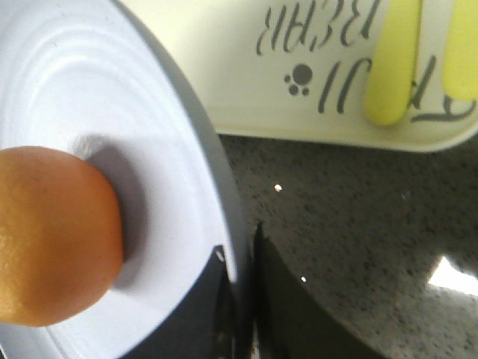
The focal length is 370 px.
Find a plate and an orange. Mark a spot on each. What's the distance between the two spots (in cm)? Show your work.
Plate: at (95, 93), depth ≈ 15.4 cm
Orange: at (62, 241), depth ≈ 12.9 cm
Difference across the image ≈ 5.7 cm
Depth difference = 15.4 − 12.9 = 2.5 cm
Straight-line distance = √(difference across the image² + depth difference²) = √(5.7² + 2.5²) = 6.2 cm
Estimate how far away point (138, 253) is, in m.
0.156
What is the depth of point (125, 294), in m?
0.163
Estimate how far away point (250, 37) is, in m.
0.257
